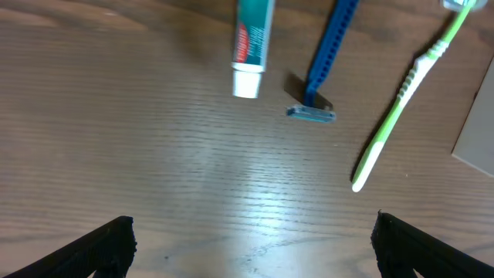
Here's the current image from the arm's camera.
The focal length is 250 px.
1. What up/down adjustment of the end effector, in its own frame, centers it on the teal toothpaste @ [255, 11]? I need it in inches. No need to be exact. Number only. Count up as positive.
3
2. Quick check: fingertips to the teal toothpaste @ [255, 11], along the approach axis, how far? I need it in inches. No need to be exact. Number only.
4
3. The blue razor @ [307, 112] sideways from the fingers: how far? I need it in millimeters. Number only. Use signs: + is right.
42
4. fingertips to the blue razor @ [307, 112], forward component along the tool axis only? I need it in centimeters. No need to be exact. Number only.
10
